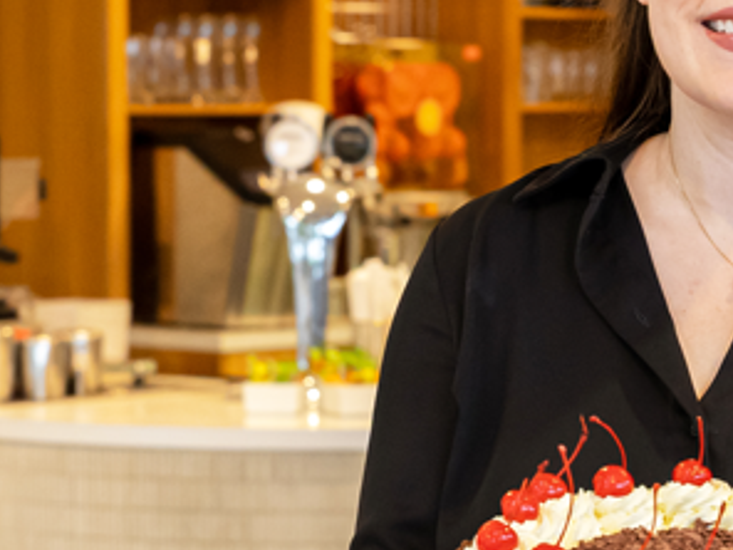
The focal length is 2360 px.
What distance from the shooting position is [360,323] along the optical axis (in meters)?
4.92

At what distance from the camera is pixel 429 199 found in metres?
6.93

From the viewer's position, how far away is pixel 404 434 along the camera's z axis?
1.59m

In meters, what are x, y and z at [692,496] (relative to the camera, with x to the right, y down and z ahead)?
(0.20, 0.14, 1.43)

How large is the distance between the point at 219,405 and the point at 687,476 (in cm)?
332

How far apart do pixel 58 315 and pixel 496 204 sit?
4.25 m

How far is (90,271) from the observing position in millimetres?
6548

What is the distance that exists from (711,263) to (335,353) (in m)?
3.13

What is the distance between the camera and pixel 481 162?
7356 millimetres

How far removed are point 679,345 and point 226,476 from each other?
269 cm

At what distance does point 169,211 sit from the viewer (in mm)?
6519

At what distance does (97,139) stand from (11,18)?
20.4 inches

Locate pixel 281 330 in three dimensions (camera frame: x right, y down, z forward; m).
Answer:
(-0.23, 0.15, 6.37)

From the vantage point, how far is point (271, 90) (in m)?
7.08

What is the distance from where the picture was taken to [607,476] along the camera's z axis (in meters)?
1.45

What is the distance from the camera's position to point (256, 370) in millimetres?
4697

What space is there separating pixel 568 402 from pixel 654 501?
13 centimetres

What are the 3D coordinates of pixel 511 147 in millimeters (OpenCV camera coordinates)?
(450, -395, 7299)
